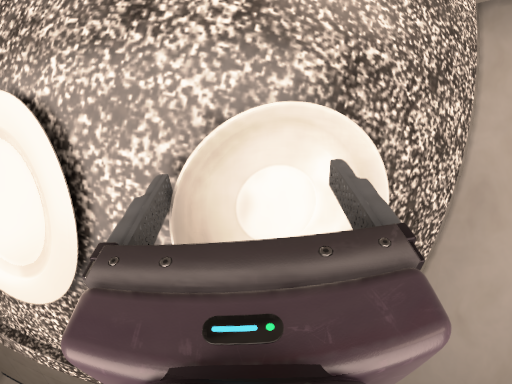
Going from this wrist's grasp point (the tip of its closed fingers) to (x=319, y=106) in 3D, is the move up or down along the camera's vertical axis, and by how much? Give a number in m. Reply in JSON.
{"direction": "up", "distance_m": 0.049}

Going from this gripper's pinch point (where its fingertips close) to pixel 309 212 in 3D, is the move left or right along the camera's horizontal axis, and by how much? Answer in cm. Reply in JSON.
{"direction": "right", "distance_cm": 5.6}

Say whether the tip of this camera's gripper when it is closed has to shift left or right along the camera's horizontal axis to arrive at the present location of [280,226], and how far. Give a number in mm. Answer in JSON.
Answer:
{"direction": "right", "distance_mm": 28}

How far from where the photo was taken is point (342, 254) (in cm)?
6.8

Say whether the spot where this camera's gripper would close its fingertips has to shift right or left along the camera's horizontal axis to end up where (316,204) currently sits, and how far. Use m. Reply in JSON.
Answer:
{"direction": "right", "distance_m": 0.062}

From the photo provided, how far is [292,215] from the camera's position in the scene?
0.225m

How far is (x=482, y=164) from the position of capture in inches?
49.66

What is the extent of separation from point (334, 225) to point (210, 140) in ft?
0.483

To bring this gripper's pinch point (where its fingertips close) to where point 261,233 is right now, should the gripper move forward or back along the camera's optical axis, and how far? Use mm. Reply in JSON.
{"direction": "forward", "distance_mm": 61}

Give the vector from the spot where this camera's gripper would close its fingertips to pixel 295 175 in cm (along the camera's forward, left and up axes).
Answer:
(5.0, -4.0, 0.6)

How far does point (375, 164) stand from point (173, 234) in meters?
0.165

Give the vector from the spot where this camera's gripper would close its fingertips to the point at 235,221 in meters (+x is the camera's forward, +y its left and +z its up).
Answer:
(0.051, 0.014, -0.036)

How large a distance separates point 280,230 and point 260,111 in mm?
120

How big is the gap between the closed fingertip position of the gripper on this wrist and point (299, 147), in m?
0.062

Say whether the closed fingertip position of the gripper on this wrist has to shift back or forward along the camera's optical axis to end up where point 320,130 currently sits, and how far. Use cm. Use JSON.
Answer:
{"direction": "forward", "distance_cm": 2.2}

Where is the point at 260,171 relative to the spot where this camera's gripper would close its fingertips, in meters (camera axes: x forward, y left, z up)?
(0.043, -0.008, 0.009)

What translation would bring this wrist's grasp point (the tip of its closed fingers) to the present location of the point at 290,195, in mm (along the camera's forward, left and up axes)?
(55, -36, -12)

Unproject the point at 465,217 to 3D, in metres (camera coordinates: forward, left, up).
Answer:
(1.373, -1.629, -0.198)

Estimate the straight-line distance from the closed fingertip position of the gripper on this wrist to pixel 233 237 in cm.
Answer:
7.4

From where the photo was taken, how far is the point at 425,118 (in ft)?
0.754
